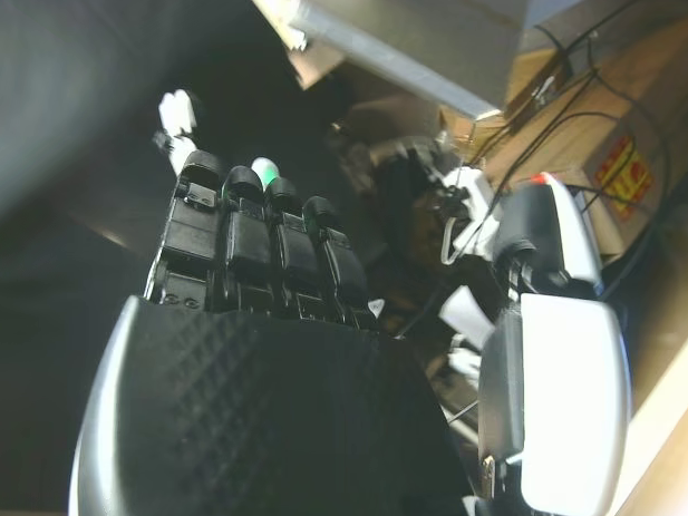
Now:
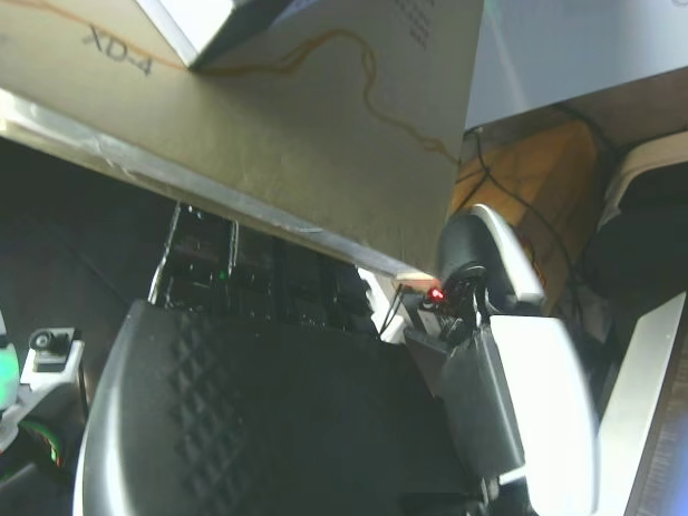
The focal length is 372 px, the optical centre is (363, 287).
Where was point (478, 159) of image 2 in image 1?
[590, 67]
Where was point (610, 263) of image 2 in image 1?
out of view
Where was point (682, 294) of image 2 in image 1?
out of view
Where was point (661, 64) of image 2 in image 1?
out of view
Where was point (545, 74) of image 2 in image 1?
out of view
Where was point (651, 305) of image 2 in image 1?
out of view
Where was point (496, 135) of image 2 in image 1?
[612, 38]
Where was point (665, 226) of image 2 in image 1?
out of view
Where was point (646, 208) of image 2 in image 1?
out of view
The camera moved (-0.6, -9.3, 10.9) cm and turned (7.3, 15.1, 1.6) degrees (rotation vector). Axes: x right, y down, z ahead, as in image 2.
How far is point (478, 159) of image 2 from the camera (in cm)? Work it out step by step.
Same point in image 1: (590, 67)
Lens distortion: too large to triangulate
Depth ≈ 85.2 cm
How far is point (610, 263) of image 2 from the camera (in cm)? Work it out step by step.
Same point in image 1: out of view, so can't triangulate
Depth ≈ 66.8 cm
